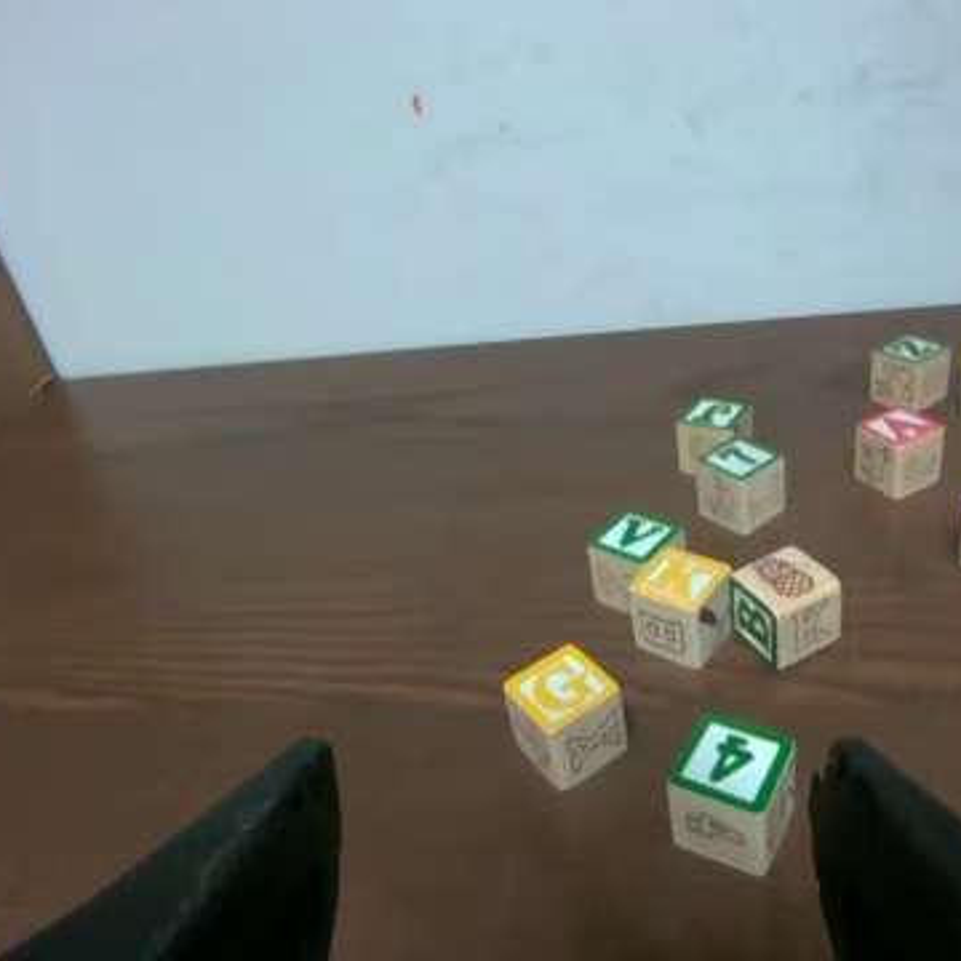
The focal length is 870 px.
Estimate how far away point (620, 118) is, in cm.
54.5
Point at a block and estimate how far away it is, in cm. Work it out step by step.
Position in the image: (732, 778)
Opposite edges: (708, 858), (757, 728)
Span in the image = sqrt((757 - 708)^2 + (858 - 728)^2) = 139 px
Physical span: about 4.1 cm
Distance = focal length * physical span / span in the image = 870 * 4.1 / 139 = 25.7 cm
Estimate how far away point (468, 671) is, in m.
0.35
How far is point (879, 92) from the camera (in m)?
0.52
